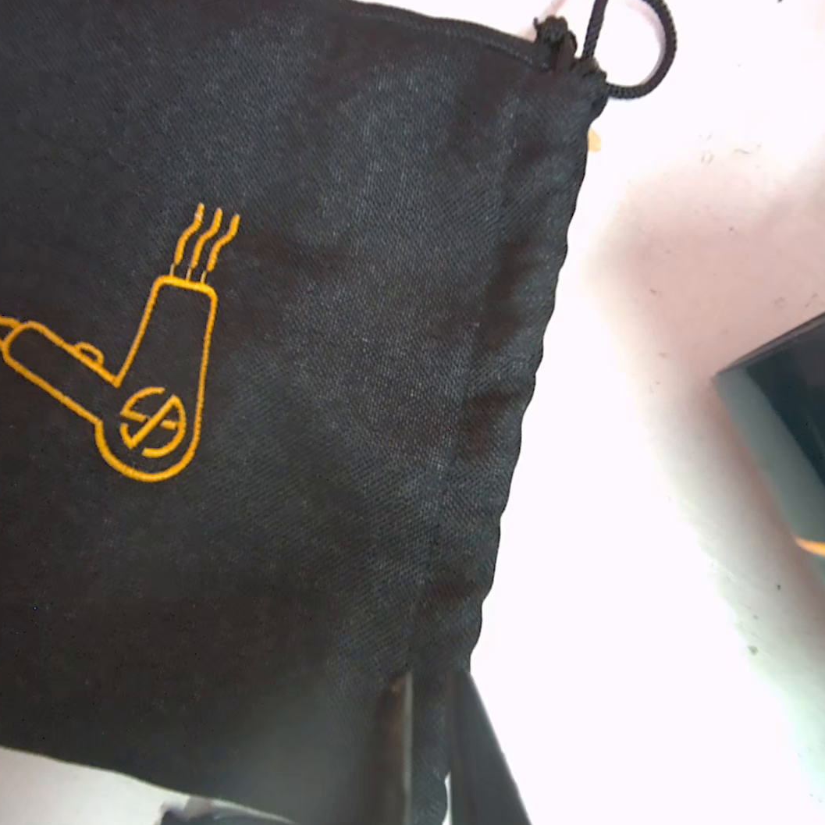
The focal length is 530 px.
the black pouch left/right of gripper	Left.
axial distance tip to the black pouch	8.9 centimeters.
